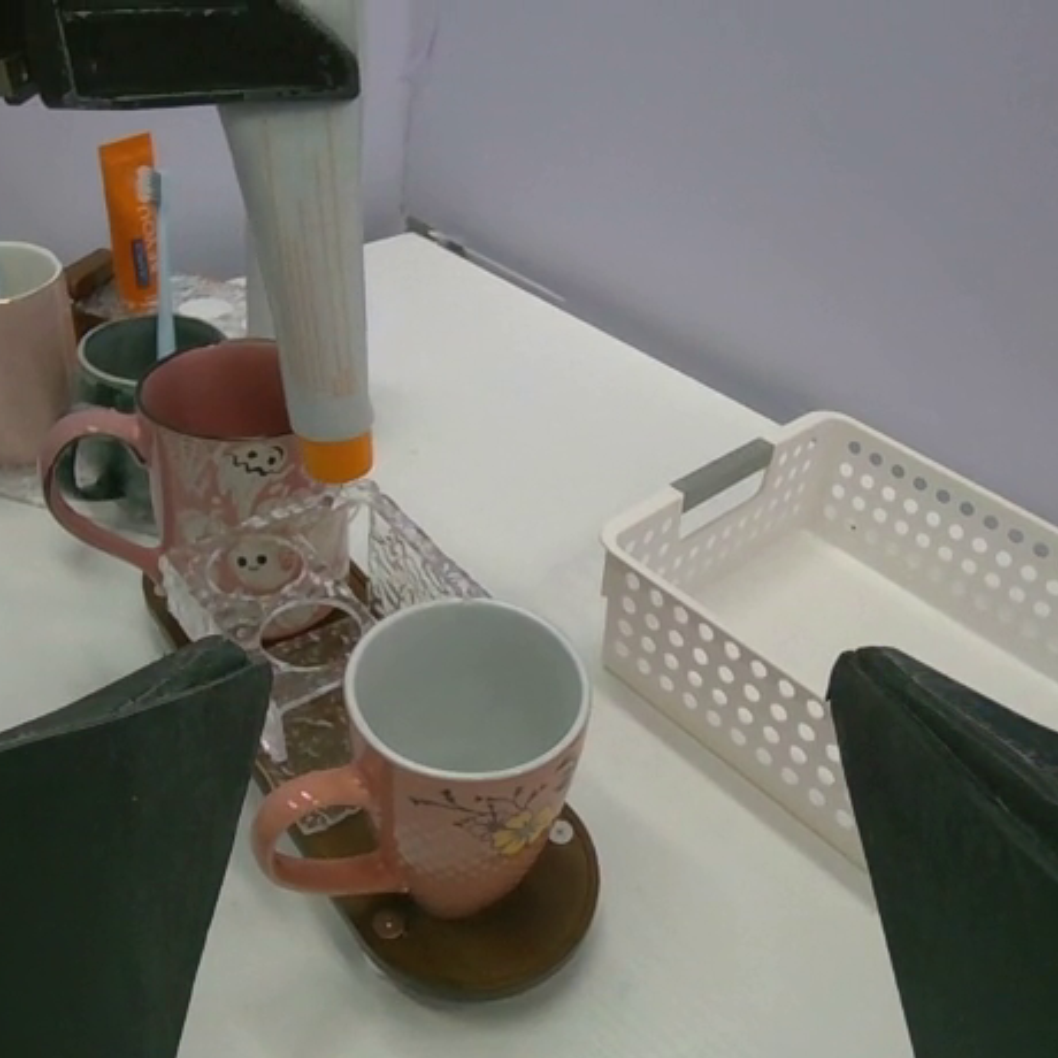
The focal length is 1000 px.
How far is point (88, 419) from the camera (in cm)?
40.2
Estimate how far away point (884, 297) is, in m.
0.67
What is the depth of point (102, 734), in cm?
10.1
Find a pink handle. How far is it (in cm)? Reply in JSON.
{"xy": [316, 792], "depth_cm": 31.1}
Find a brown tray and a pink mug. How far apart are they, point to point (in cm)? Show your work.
Brown tray: pixel (486, 955), depth ≈ 36.3 cm
Pink mug: pixel (465, 672), depth ≈ 36.4 cm
Difference across the image ≈ 10.4 cm
Depth difference = 36.4 - 36.3 = 0.1 cm
Distance = sqrt(difference across the image^2 + depth difference^2) = sqrt(10.4^2 + 0.1^2) = 10.4 cm
